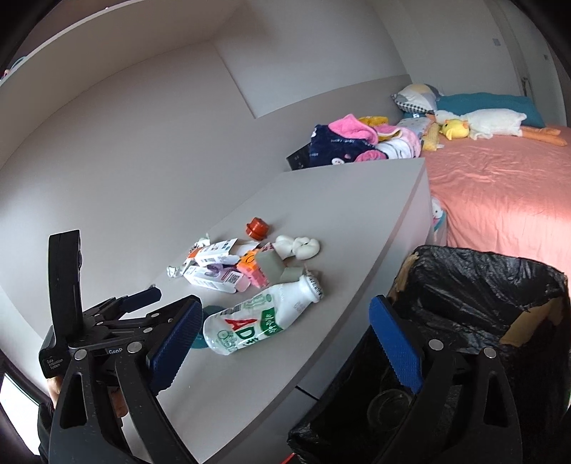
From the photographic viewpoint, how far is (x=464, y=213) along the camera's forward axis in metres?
0.616

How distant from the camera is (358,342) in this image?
25.9 centimetres

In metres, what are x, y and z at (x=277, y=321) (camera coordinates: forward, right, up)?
(0.206, -0.009, -0.080)

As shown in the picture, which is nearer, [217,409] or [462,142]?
[217,409]

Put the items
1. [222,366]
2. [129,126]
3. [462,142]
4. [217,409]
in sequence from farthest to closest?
1. [462,142]
2. [129,126]
3. [222,366]
4. [217,409]

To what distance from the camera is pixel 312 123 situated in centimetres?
83.4

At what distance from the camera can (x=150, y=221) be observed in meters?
0.502

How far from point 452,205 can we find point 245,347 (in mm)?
833

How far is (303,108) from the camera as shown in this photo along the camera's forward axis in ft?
2.592

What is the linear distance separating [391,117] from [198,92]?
1.458 meters

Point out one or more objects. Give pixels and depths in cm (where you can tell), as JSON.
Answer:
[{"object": "black bag", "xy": [482, 296]}, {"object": "white lumpy toy", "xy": [298, 246], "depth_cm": 30.8}, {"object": "clear cup", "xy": [389, 407]}]

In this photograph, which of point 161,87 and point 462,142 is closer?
point 161,87

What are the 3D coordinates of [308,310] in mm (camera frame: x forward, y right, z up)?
(237, 26, -79)

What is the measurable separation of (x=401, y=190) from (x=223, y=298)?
13.73 inches

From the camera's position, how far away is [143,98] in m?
0.416

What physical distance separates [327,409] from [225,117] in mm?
747

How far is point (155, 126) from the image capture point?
1.516 ft

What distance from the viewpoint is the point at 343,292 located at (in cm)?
23.7
